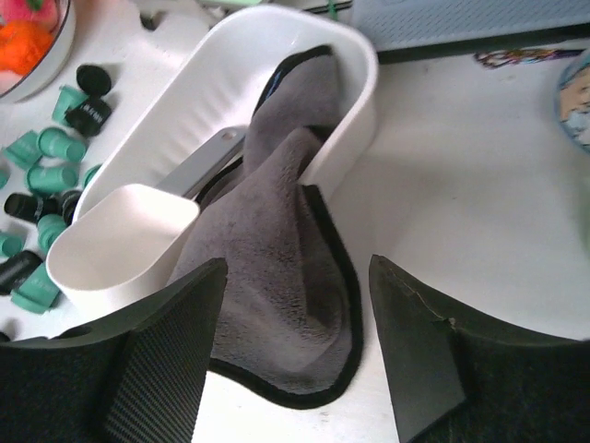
<question>Which way do you shift the gripper sideways to narrow the gap between it and the green cup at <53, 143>?
[A] right [B] left</question>
<answer>B</answer>
<question>The grey cloth at <283, 336>: which way does the green cup have to move to get there, right or left?
[A] left [B] right</question>
<answer>B</answer>
<question>With respect to the grey cloth at <283, 336>, where is the green cup in depth from the camera: farther or closer?
[A] closer [B] farther</question>
<answer>B</answer>
